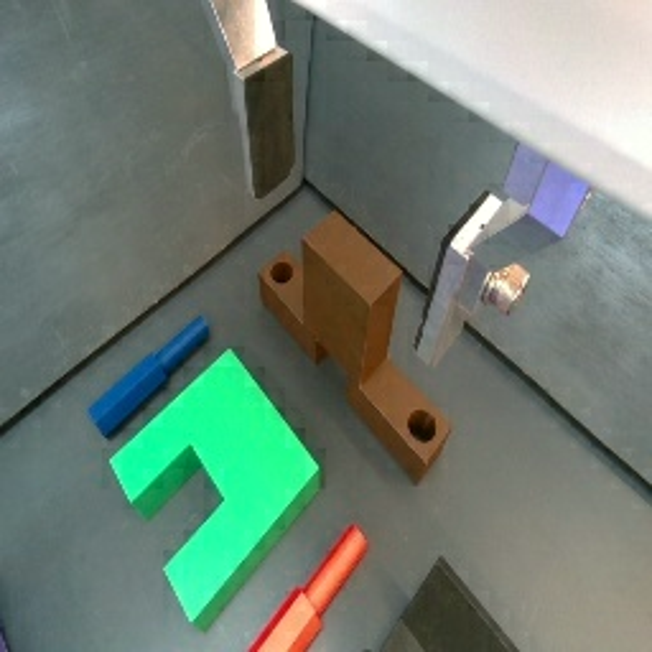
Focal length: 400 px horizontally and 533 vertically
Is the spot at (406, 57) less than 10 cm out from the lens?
Yes

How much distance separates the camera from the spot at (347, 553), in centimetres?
Approximately 25.0 cm

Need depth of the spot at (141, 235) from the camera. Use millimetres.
Approximately 344 mm

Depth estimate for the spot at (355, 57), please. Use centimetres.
Approximately 40.2 cm

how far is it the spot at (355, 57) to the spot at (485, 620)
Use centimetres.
Approximately 37.9 cm

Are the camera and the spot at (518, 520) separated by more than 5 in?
Yes

